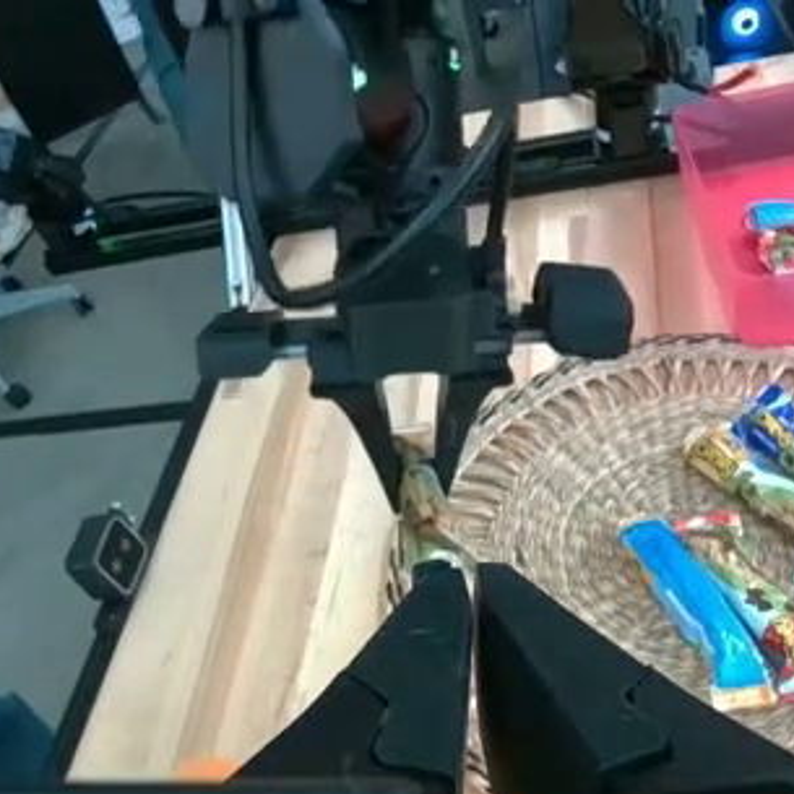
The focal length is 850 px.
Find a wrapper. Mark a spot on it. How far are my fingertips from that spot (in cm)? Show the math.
Where the fingertips would meet: pixel (484, 605), depth ≈ 10.9 cm
Wrapper: pixel (678, 576), depth ≈ 46.5 cm
Ahead = object depth - fingertip depth = 46.5 - 10.9 = 35.6 cm
Right of the fingertips ≈ 14.1 cm
Down from the fingertips ≈ 4.5 cm
Distance = √(ahead² + right² + down²) = √(35.6² + 14.1² + 4.5²) = 38.6 cm
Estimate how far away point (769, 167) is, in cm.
73.3
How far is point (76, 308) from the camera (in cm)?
262.8
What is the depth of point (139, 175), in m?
3.091
